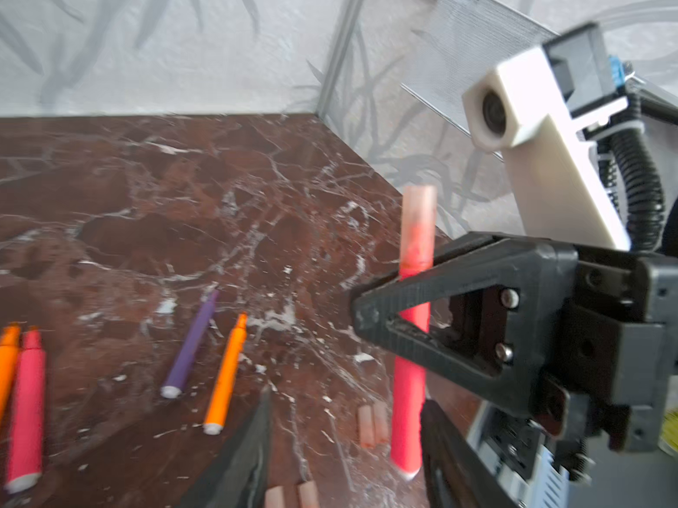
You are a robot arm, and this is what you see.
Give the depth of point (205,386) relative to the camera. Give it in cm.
That's 29.9 cm.
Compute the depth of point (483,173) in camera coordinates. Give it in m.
I'd estimate 0.662 m.
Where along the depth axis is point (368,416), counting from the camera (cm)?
The camera is 33.1 cm from point (368,416).
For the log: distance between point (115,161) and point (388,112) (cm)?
That's roughly 60.6 cm.
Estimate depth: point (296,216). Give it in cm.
51.8 cm or so.
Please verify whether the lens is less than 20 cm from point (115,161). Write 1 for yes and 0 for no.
0
